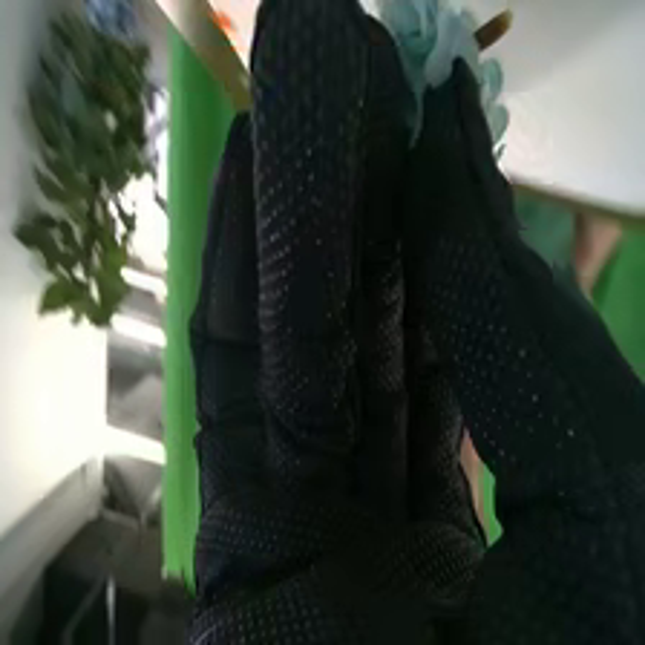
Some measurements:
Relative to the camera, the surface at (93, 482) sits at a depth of 320 cm.
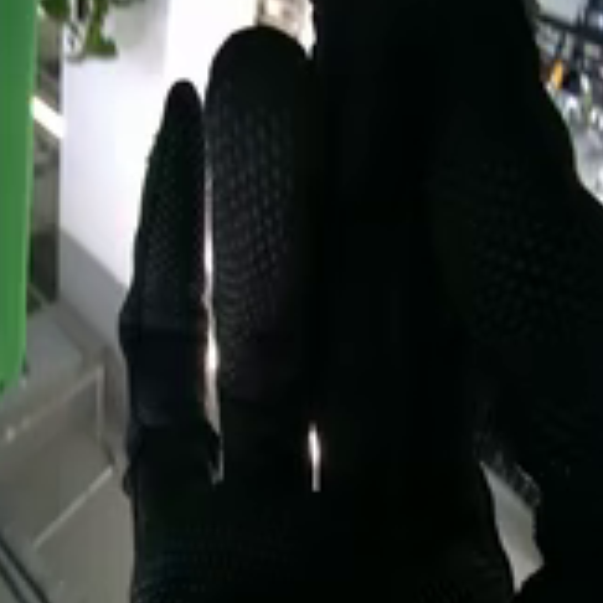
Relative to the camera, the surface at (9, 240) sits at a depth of 119 cm.
